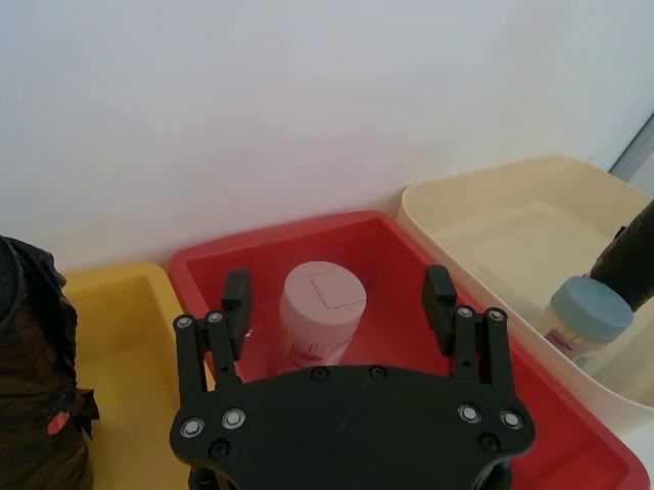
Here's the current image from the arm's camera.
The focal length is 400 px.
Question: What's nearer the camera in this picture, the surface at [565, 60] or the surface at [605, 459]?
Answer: surface at [605, 459]

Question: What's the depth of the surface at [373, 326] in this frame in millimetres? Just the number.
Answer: 342

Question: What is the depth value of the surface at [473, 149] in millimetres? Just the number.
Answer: 427

